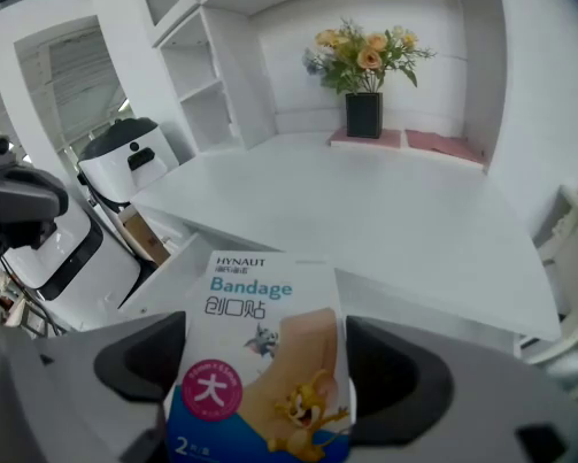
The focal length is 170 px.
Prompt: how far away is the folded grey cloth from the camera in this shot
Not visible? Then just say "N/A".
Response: N/A

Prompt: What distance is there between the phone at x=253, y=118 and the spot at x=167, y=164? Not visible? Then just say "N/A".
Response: N/A

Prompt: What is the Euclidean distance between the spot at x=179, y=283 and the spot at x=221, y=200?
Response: Approx. 7.5 inches

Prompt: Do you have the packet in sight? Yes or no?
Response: Yes

